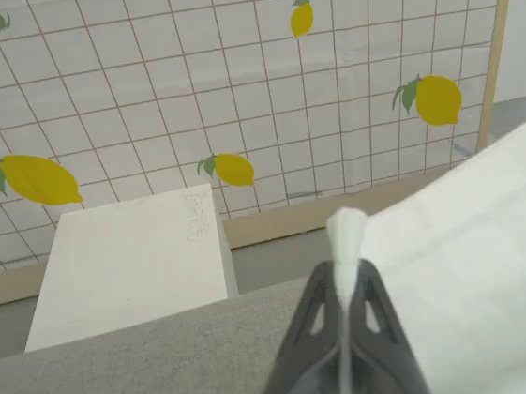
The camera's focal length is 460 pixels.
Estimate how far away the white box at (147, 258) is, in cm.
57.0
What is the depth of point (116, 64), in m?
0.576
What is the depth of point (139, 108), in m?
0.617
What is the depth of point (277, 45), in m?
0.614
